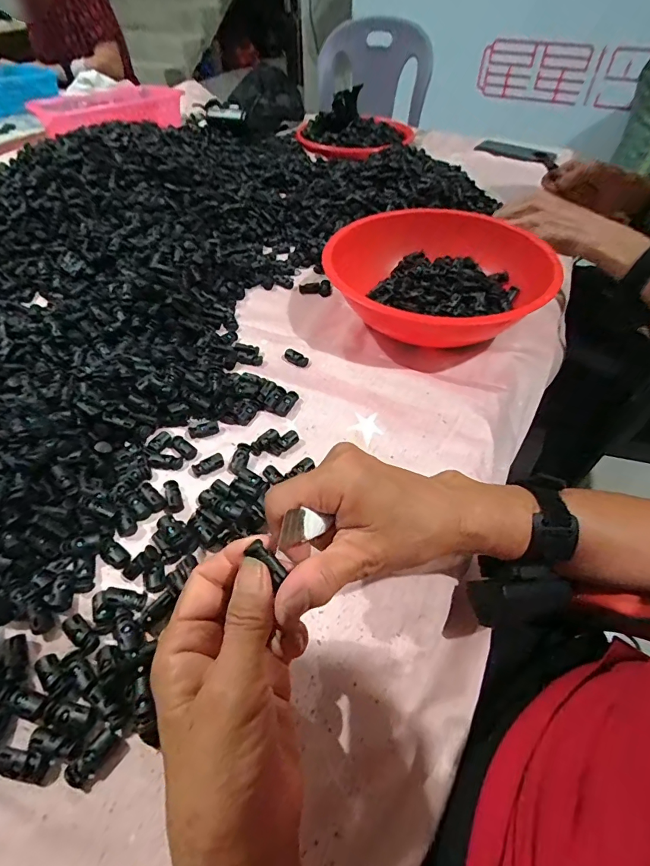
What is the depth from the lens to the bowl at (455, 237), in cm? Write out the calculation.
Opposite edges: (324, 273), (563, 273)
True span across the view ≈ 28.3 cm
Span in the image = 563 - 324 = 239 px
Focal length ≈ 430 px
Distance from the camera = focal length * true span / span in the image = 430 * 28.3 / 239 = 50.9 cm
